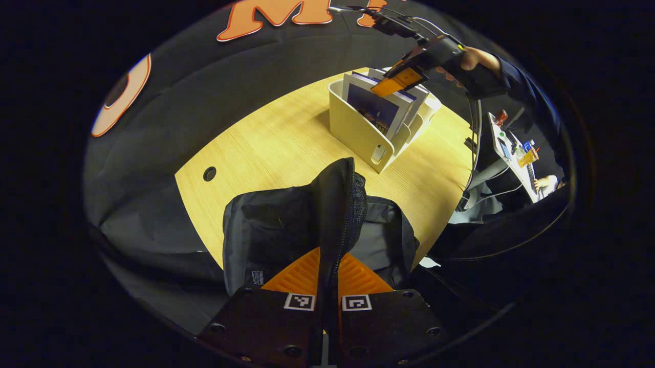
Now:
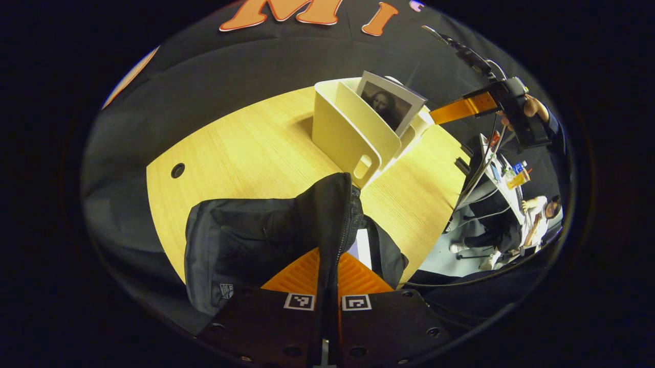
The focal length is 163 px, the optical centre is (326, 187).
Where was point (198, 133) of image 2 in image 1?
[220, 137]
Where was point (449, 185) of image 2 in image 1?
[460, 165]
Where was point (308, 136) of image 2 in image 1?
[326, 129]
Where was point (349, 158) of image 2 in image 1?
[365, 146]
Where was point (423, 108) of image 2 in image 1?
[429, 96]
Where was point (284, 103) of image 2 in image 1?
[298, 100]
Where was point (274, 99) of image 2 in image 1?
[287, 97]
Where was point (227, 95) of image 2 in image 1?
[243, 99]
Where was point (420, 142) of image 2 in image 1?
[429, 127]
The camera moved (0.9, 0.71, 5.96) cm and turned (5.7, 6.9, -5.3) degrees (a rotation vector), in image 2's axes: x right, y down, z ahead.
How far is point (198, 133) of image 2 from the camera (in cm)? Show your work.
Same point in image 1: (220, 137)
Lens distortion: too large to triangulate
Depth ≈ 42.7 cm
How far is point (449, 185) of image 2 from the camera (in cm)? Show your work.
Same point in image 1: (460, 165)
Lens distortion: too large to triangulate
Depth ≈ 47.8 cm
